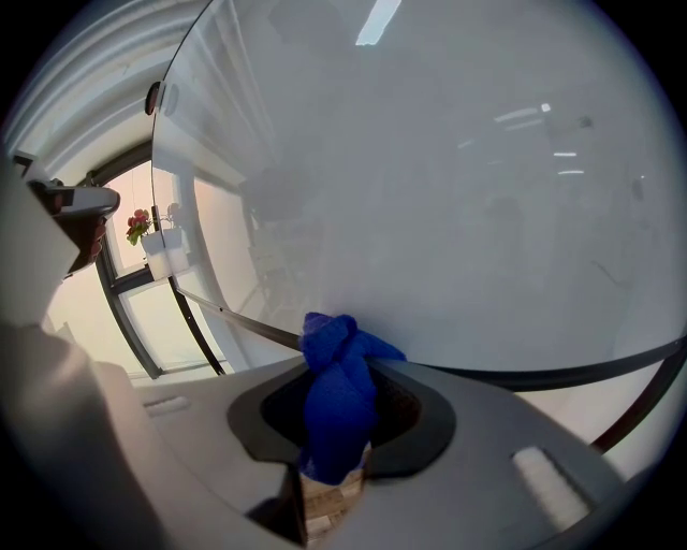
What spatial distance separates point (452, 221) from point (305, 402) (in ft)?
0.394

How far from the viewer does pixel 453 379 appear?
6.2cm

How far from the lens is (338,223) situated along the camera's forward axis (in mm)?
94

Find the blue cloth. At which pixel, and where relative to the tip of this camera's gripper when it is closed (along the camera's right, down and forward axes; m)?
(335, 397), offset (0.003, 0.010, -0.036)

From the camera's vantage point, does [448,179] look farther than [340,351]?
No

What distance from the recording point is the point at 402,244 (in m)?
0.081

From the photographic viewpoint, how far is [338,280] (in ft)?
0.350

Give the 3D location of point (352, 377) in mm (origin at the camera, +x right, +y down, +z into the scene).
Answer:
(5, 57, 80)

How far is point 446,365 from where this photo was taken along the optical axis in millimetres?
100

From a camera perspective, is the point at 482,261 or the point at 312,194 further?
the point at 312,194

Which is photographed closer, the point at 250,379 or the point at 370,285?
the point at 250,379

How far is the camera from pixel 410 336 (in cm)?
9.5

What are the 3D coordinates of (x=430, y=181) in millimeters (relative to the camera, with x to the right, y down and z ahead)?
(41, -44, 64)

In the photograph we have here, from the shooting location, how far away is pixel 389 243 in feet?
0.276

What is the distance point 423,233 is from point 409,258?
15 mm

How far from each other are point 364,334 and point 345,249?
55mm

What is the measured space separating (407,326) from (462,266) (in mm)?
47

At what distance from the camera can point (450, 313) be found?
8.0 centimetres
